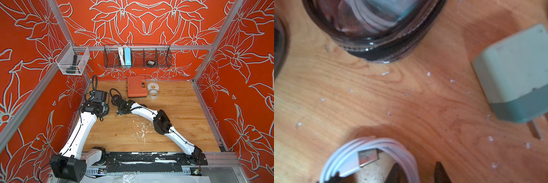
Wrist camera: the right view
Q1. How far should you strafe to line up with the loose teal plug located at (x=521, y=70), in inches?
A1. Right 2.7 inches.

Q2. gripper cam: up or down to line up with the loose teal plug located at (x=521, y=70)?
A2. Up.

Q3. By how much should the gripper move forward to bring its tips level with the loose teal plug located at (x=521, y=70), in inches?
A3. 1.0 inches.

